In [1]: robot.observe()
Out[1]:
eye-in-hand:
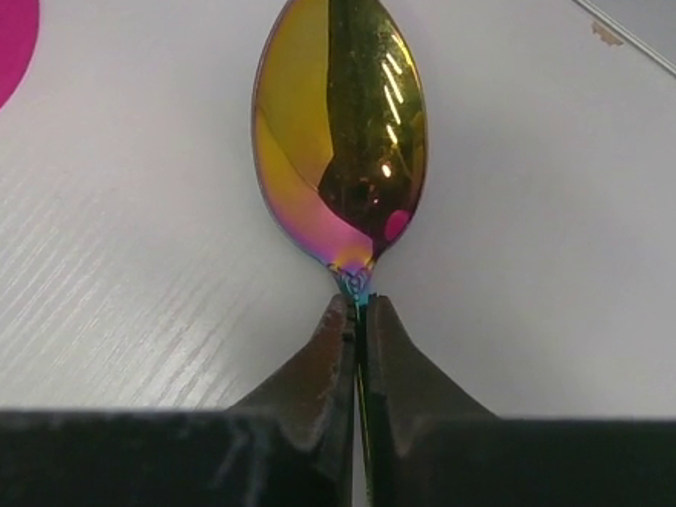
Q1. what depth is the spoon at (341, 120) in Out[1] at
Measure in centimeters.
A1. roughly 13.3 centimetres

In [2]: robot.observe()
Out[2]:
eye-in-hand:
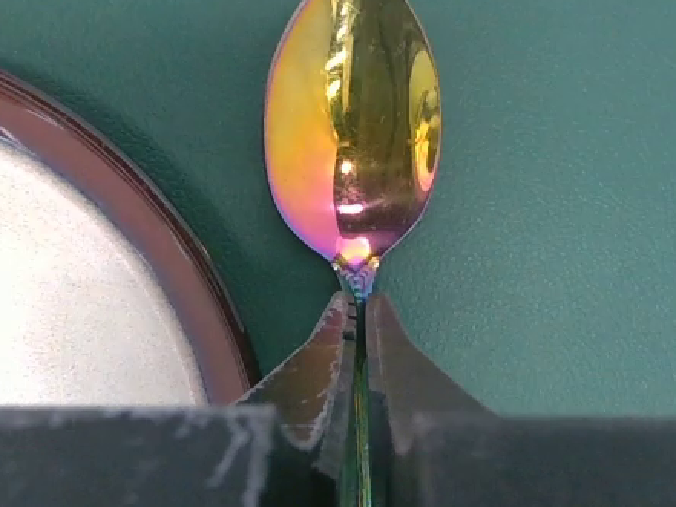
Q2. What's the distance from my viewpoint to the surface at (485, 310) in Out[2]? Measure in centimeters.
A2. roughly 15.5 centimetres

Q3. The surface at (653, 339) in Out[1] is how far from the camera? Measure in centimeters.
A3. roughly 15.7 centimetres

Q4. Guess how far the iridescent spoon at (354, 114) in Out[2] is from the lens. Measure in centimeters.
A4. roughly 12.9 centimetres

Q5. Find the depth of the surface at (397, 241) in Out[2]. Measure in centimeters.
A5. roughly 14.2 centimetres

